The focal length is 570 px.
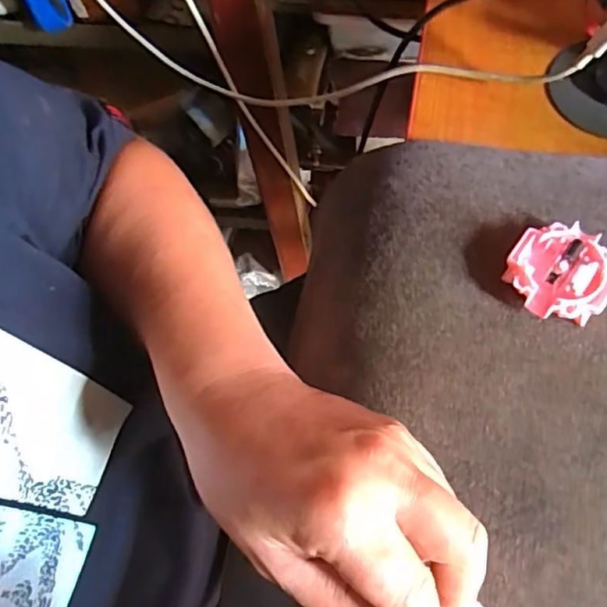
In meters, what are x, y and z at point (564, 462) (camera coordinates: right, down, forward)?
(0.123, 0.075, 0.253)

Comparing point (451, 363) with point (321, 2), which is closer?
point (451, 363)

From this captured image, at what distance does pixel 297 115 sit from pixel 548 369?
1.835ft

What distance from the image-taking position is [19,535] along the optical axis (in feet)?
0.847

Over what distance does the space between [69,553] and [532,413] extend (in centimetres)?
24.6

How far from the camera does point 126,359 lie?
0.312 meters

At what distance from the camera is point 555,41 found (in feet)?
1.247

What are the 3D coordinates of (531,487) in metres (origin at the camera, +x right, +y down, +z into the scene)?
(0.106, 0.086, 0.248)

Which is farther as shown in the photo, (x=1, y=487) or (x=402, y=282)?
(x=402, y=282)

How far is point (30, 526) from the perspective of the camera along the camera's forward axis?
10.32 inches

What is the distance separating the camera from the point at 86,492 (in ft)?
0.971

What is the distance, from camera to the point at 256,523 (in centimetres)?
20.0

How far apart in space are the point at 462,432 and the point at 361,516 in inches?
3.87

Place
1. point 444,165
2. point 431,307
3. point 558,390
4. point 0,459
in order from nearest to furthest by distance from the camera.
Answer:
point 0,459 → point 558,390 → point 431,307 → point 444,165

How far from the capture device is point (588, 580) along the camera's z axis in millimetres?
229

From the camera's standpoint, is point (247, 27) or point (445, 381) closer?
point (445, 381)

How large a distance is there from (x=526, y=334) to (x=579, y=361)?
0.029 metres

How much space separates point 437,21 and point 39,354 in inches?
12.77

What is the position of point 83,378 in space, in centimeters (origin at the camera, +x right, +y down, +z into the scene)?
(-10.6, 3.8, 27.8)

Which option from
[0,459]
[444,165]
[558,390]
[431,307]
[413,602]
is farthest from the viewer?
[444,165]

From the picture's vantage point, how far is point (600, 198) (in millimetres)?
316

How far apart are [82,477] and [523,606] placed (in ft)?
0.729

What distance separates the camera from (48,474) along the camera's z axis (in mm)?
269
